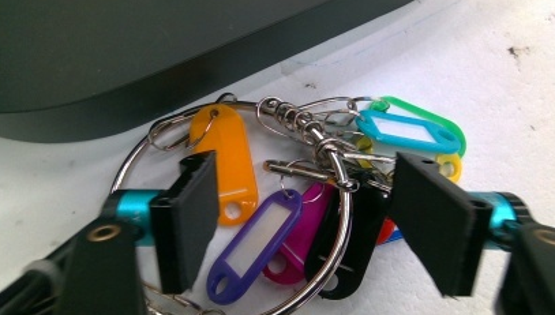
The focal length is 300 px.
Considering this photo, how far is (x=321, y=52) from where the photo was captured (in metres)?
0.146

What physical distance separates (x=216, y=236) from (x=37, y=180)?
2.93 inches

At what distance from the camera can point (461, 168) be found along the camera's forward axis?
0.445 feet

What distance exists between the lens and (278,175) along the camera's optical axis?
0.126m

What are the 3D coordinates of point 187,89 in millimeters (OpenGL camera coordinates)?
(-36, 28, -120)

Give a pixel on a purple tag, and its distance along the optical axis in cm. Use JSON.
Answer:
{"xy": [257, 244], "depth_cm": 10.8}

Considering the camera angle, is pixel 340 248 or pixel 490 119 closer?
pixel 340 248

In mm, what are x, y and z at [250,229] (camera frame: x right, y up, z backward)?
(-11, -28, -114)

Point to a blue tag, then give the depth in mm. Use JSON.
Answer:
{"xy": [404, 130], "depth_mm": 122}

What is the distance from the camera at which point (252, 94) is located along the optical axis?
0.136 metres

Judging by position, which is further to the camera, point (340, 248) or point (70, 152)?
point (70, 152)

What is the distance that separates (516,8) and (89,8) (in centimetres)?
22.6

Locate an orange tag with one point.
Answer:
(222,157)

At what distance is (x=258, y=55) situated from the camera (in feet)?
0.412

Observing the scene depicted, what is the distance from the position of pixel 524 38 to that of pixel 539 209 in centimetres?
9.4

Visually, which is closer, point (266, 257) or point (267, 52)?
point (266, 257)

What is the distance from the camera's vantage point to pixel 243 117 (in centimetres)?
13.2

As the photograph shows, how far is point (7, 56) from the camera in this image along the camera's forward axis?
0.418 ft

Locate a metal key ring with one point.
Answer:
(127, 164)

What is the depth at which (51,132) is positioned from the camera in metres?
0.109

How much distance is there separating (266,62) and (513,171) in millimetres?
126
